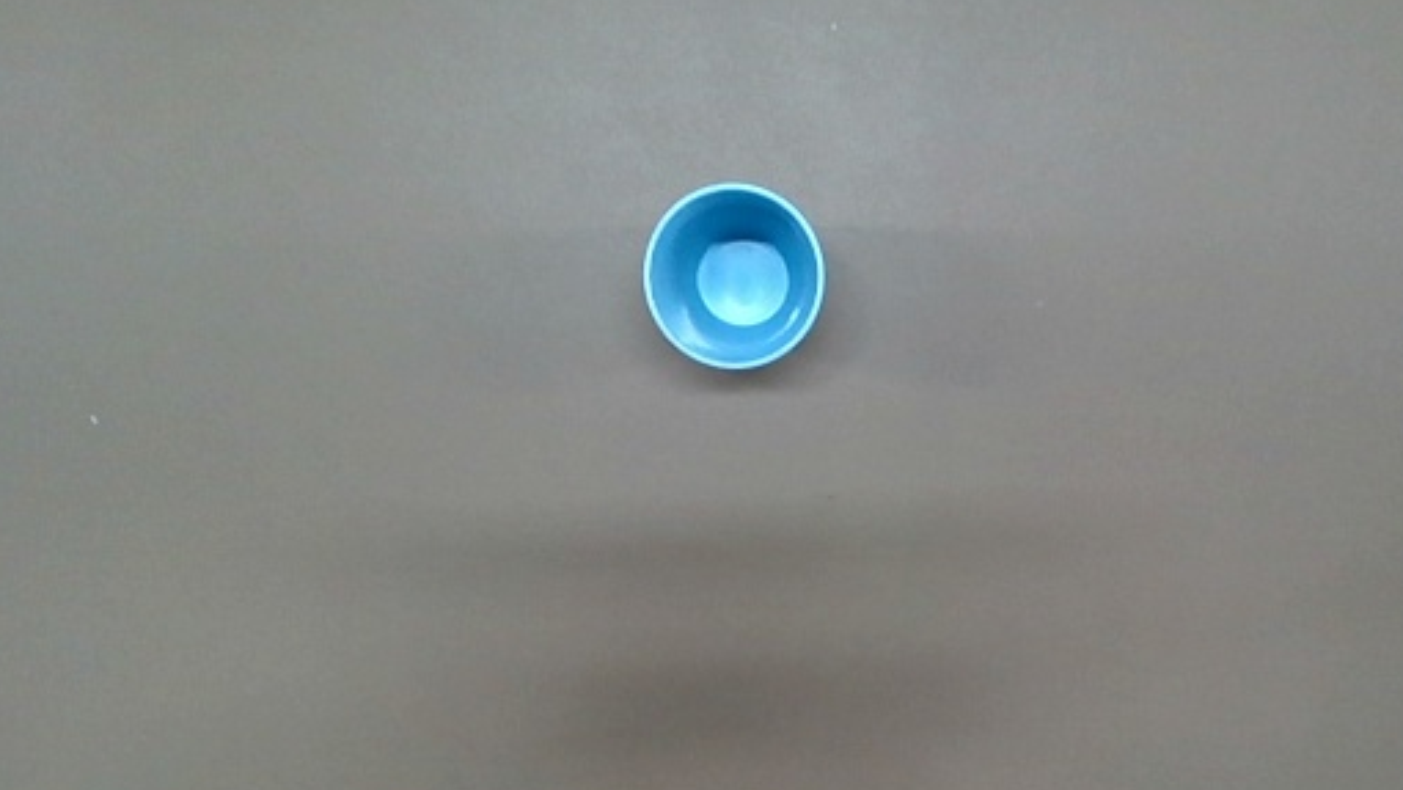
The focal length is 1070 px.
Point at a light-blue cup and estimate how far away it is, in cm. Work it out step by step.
Location: (733, 257)
Endpoints: (669, 211), (799, 341)
Span in pixels = √((799 − 669)² + (341 − 211)²) = 184 px
Physical span ≈ 8.5 cm
Depth = focal length × physical span ÷ span in pixels = 1070 × 8.5 ÷ 184 = 49.4 cm
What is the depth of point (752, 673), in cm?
61.0
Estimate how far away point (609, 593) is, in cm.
59.7
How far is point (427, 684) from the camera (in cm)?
59.9
